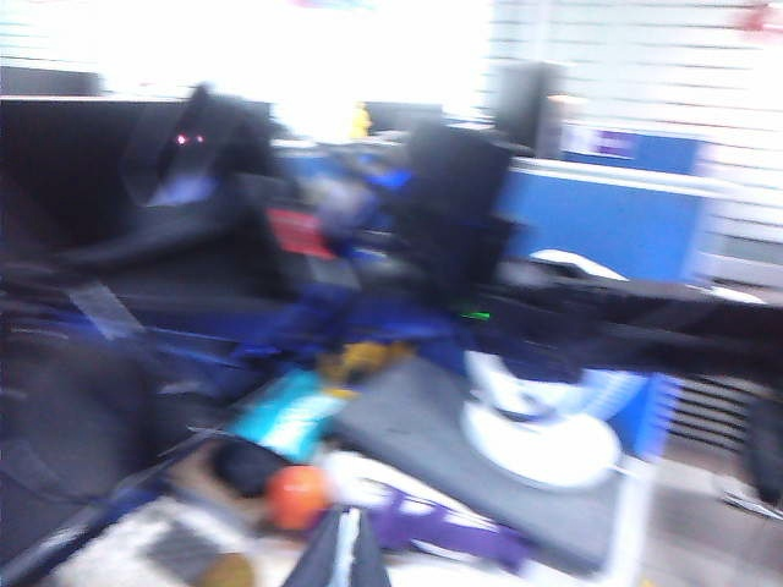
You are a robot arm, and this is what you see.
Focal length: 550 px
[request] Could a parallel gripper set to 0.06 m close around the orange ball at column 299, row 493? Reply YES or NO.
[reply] NO
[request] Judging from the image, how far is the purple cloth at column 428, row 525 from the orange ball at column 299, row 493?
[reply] approximately 0.165 m
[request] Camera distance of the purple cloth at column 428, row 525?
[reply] approximately 0.680 m
